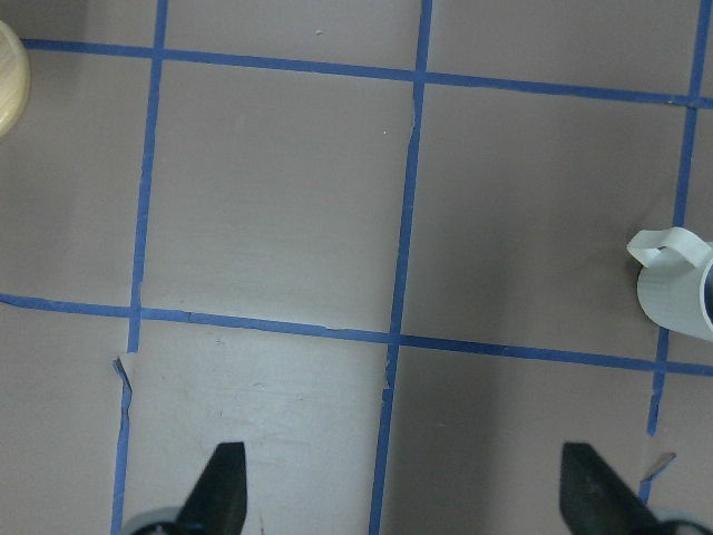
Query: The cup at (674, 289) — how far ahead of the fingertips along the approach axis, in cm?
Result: about 24 cm
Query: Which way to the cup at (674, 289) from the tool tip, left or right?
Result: right
